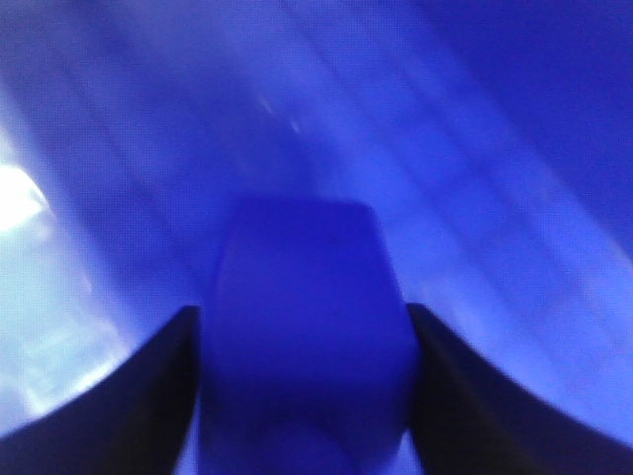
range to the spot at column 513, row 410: 74 millimeters
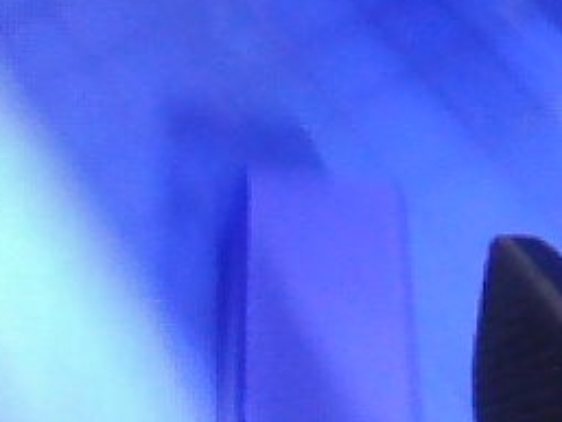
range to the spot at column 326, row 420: 286 millimeters
